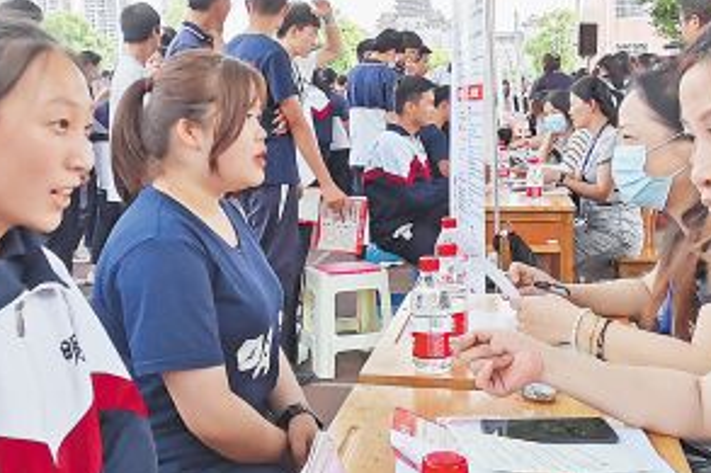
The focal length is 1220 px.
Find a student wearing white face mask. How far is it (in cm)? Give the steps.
Position in the image: (680, 270)
Edge pixels: (629, 365), (675, 66)
Apparent span = √((675 - 629)² + (365 - 66)²) = 303 px
Actual span ≈ 67.6 cm
Depth = focal length × actual span / apparent span = 1220 × 67.6 / 303 = 272.2 cm
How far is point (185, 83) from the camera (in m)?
2.379
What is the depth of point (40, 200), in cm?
161.7
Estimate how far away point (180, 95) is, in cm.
236.4
